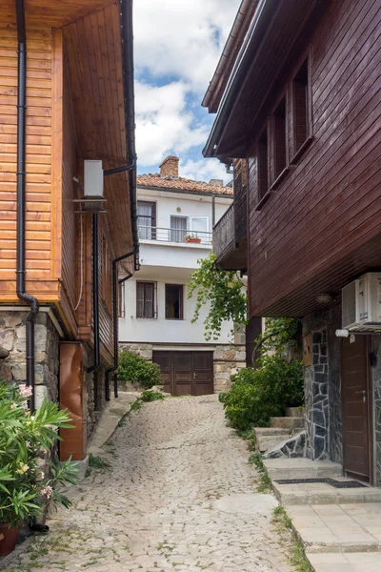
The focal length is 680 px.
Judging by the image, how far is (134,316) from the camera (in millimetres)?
25531

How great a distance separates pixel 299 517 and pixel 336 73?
4.74 meters

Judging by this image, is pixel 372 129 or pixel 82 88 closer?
pixel 372 129

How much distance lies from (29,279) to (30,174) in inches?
45.9

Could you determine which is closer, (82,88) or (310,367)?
(82,88)

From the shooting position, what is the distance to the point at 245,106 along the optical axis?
10352mm

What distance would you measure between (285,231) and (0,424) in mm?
4847

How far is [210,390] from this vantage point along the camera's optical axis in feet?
86.7

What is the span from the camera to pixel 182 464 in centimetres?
1125

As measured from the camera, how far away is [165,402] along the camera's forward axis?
65.1ft

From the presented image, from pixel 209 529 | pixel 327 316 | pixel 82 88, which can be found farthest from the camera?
pixel 327 316

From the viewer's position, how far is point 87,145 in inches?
402

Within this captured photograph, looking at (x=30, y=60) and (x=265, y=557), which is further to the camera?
(x=30, y=60)

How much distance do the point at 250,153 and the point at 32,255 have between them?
5.42m

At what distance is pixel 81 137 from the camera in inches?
394

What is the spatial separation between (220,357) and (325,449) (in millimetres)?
16075

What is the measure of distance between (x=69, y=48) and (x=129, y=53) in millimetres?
769

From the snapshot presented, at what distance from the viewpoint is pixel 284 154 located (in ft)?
32.4

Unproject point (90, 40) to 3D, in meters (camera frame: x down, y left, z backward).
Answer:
(-2.81, 1.14, -7.77)

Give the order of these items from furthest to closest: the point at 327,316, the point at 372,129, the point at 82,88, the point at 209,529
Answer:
the point at 327,316 → the point at 82,88 → the point at 209,529 → the point at 372,129

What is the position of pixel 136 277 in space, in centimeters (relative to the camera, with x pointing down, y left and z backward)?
(-31, 204, -2575)

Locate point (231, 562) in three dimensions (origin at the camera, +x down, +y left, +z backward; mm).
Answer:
(2525, -378, -6188)

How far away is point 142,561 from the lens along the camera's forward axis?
627cm
